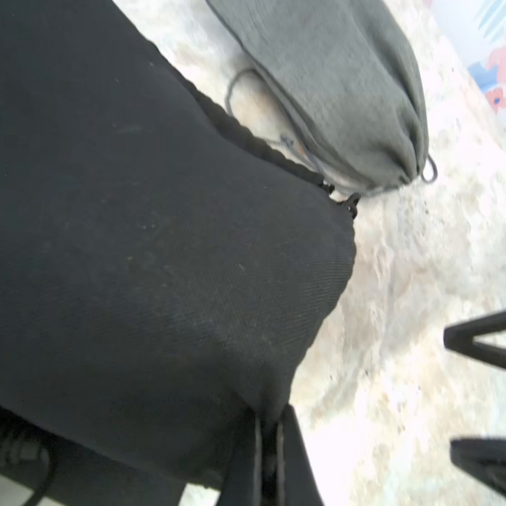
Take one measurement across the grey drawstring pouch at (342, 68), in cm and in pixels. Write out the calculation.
Physical size ≈ 12.3 cm
Edges: (284, 107), (401, 30)
Size in pixels = √((401 - 284)² + (107 - 30)²) = 140 px
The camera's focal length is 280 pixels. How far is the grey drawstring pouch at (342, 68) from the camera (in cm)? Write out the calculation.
Distance from the camera = focal length × physical size / size in pixels = 280 × 12.3 / 140 = 24.6 cm
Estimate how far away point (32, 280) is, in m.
0.099
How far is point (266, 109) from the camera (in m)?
0.261
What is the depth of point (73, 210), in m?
0.109
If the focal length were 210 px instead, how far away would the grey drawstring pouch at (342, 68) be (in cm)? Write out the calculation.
Distance from the camera = focal length × physical size / size in pixels = 210 × 12.3 / 140 = 18.4 cm
